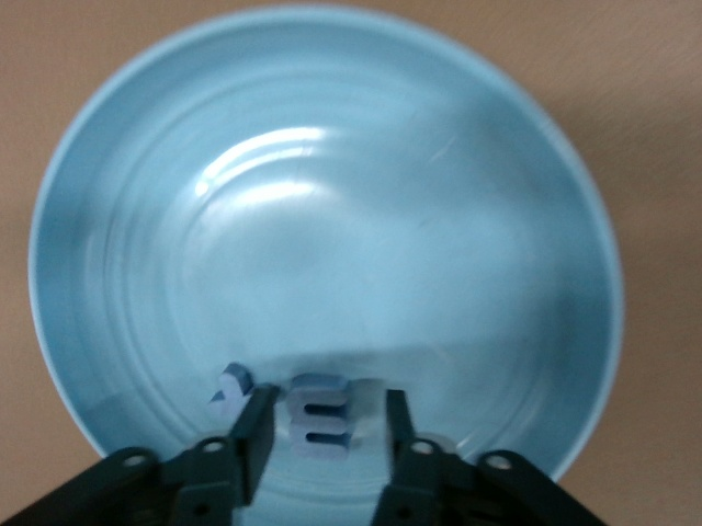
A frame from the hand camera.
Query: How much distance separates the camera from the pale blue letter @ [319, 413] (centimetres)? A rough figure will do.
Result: about 17 cm
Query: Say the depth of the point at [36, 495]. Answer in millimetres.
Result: about 213 mm
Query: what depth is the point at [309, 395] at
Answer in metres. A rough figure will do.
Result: about 0.17 m
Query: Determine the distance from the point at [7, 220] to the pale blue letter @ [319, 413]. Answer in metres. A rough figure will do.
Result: about 0.15 m
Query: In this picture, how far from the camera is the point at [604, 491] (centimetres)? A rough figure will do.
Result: about 18 cm
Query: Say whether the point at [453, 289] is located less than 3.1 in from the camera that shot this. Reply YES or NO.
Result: NO
